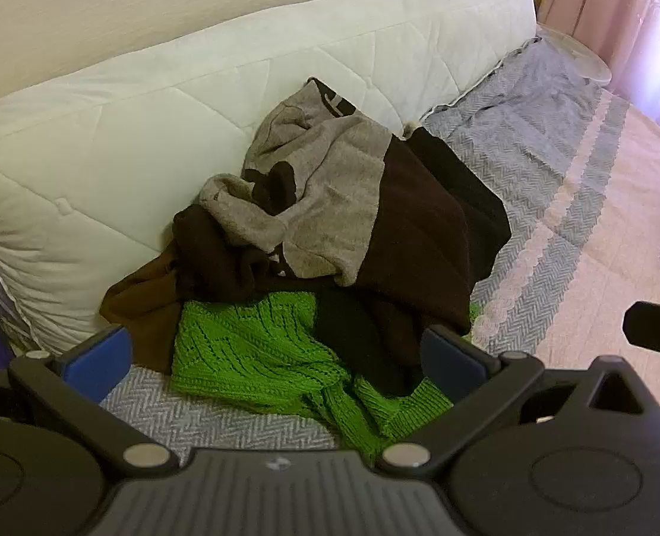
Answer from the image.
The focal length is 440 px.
Question: How far back from the lens is the bed seen at 556,226 (centimeters)? Return JSON.
Answer: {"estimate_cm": 68}

Question: The spot at 594,343 or the white folded quilt seen at 182,95: which one is nearer the camera? Return JSON.
Answer: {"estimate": "white folded quilt seen at 182,95"}

Question: Please report the distance between the lens and the spot at 562,12. In centimeters, please. Return JSON.
Answer: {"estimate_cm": 135}

Question: What depth would a depth sensor at the camera report for the spot at 505,15 (centimeters)? Return JSON.
Answer: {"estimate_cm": 88}

Question: Please compute the straight-line distance between the bed seen at 556,226 and the white folded quilt seen at 182,95. In centimeters, please. Return JSON.
Answer: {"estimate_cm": 61}

Question: From this vantage point, how far off is the green knit sweater seen at 253,350 (centimeters)? Return JSON.
Answer: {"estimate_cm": 44}

